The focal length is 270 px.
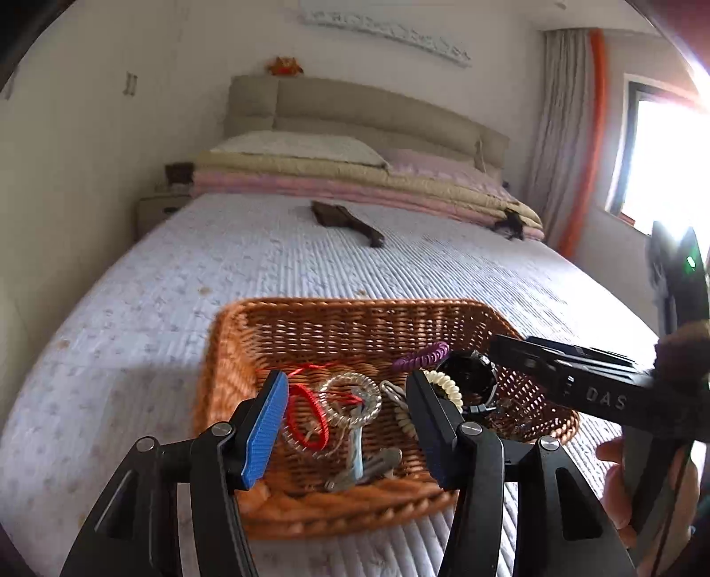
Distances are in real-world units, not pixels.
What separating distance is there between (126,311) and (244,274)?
0.185 m

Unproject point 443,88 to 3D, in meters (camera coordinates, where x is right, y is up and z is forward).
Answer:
(0.632, 1.444, 1.346)

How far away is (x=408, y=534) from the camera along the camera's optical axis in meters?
0.133

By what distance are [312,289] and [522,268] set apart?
2.150 feet

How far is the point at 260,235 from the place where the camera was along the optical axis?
53.8 centimetres

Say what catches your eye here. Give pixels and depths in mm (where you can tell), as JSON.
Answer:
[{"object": "clear coil ring", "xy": [351, 400]}, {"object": "red cord bracelet", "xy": [306, 417]}, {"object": "woven brown basket", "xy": [355, 306], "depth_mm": 248}, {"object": "bright window", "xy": [661, 160]}]

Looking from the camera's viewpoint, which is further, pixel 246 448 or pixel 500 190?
pixel 500 190

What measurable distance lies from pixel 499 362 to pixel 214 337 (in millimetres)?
196

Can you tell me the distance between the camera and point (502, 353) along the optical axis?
15.7cm

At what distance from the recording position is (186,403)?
7.51 inches

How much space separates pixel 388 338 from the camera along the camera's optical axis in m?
0.265

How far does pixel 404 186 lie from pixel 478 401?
988 millimetres

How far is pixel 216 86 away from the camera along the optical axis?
3.720 feet

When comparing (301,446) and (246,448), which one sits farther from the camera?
(301,446)

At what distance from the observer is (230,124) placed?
120.0cm

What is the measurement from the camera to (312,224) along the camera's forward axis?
0.651 metres

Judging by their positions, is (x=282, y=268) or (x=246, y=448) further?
(x=282, y=268)

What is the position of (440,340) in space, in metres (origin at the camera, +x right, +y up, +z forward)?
(0.099, -0.040, 0.285)
